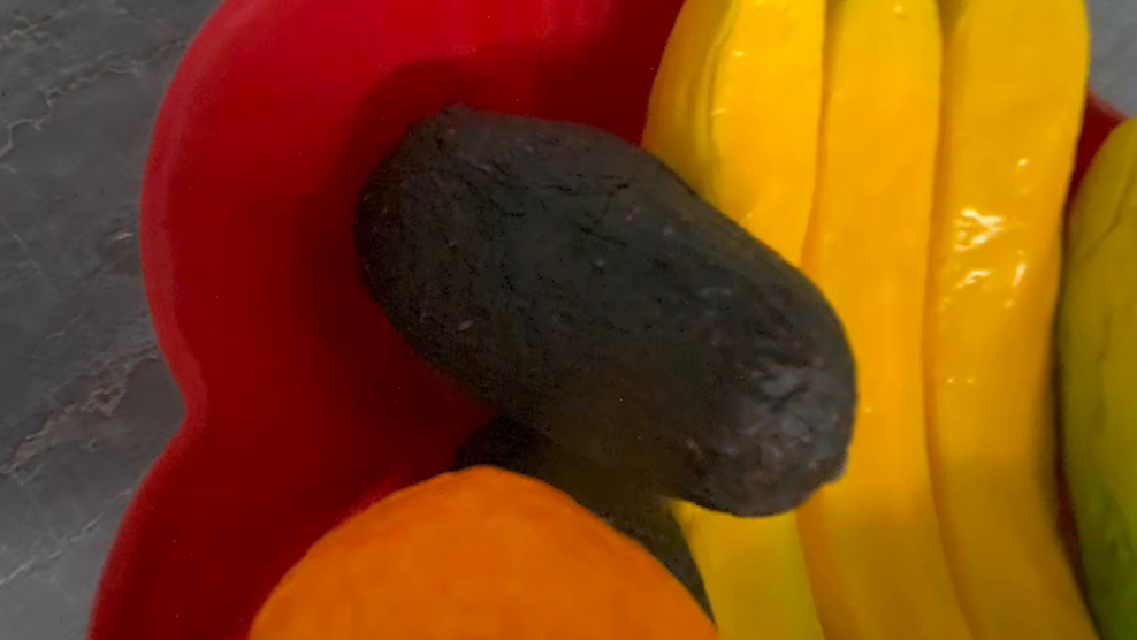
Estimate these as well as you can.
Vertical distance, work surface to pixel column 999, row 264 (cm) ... 5
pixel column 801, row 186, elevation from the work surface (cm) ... 5
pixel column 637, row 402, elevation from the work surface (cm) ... 6
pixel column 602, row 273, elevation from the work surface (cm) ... 6
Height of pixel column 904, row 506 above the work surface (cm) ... 3
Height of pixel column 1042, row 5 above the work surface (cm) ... 6
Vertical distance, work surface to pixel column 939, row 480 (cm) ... 3
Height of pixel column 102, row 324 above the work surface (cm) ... 0
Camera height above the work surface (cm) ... 17
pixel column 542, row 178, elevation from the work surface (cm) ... 5
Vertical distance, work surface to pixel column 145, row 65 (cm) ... 0
